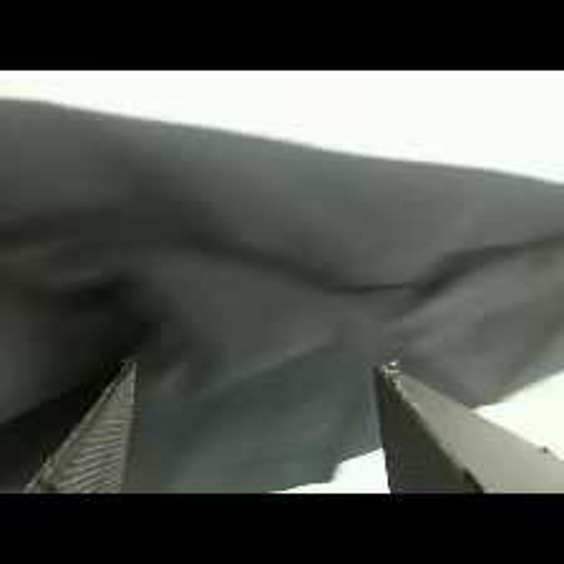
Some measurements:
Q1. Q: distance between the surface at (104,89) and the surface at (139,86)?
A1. That's roughly 0.5 inches.

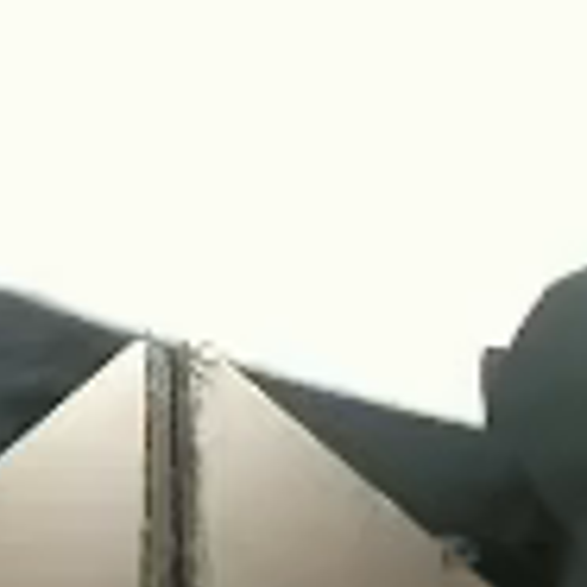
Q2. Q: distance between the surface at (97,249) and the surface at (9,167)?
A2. That's roughly 2.0 inches.

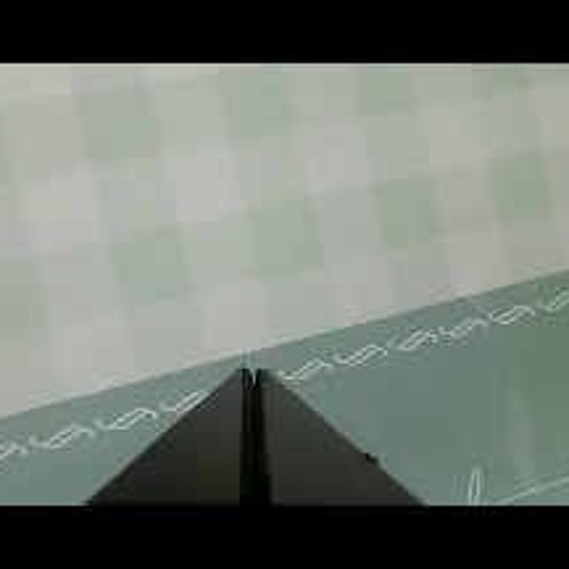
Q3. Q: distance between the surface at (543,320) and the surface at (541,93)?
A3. That's roughly 5.6 inches.

